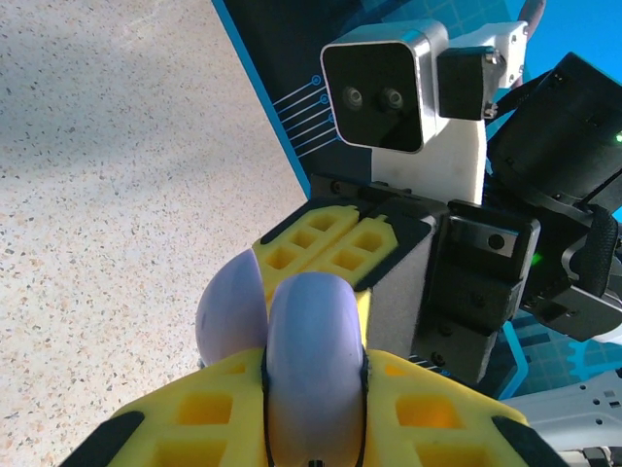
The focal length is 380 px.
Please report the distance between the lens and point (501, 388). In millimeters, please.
roughly 756 mm
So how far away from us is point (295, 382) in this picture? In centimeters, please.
roughly 6.9 cm
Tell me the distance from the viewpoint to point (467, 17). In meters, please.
roughly 0.592 m
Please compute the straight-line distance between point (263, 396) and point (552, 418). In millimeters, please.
roughly 444 mm
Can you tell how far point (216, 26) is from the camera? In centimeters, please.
roughly 61.2 cm
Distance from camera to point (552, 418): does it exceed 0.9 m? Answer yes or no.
no
